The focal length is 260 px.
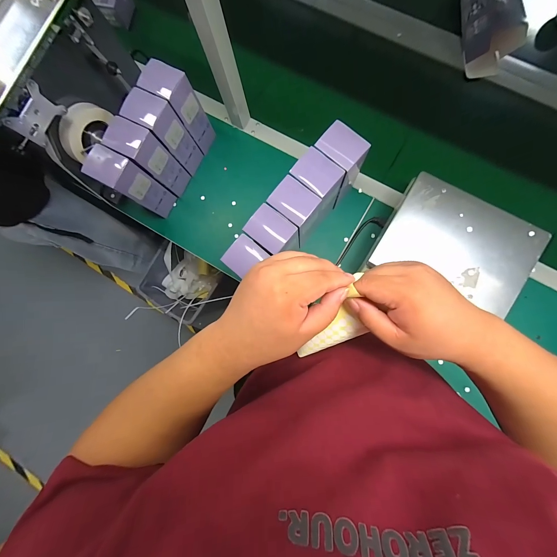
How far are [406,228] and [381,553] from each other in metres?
0.511

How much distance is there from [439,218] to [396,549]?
0.536 m

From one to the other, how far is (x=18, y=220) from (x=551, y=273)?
1.240 meters

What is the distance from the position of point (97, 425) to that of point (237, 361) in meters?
0.182

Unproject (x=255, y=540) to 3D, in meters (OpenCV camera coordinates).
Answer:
(-0.014, 0.159, 0.157)

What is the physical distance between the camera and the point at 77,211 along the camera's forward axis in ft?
2.415

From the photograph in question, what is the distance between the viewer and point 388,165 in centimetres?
67.4

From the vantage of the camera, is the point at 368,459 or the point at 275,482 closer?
the point at 275,482

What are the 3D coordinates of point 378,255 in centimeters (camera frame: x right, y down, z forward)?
(20.8, -4.8, 54.0)

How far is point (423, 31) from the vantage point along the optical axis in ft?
2.213

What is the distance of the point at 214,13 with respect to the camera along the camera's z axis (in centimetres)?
43.1

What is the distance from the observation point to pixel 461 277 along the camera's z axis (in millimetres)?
516

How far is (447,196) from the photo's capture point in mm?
528

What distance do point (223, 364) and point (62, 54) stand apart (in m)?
0.710

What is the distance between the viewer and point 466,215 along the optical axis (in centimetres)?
52.0

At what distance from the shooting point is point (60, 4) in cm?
40.5

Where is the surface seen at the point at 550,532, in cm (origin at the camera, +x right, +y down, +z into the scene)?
(15.6, 14.5, 14.8)

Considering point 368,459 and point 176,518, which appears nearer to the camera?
point 176,518

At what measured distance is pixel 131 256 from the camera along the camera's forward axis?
1.017 m

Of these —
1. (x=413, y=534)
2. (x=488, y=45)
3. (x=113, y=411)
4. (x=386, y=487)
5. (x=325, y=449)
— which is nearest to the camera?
(x=413, y=534)

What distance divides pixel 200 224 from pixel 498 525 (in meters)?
0.678

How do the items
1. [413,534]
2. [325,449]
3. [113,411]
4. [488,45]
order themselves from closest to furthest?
[413,534] → [325,449] → [113,411] → [488,45]

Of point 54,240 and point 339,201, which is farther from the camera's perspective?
point 54,240
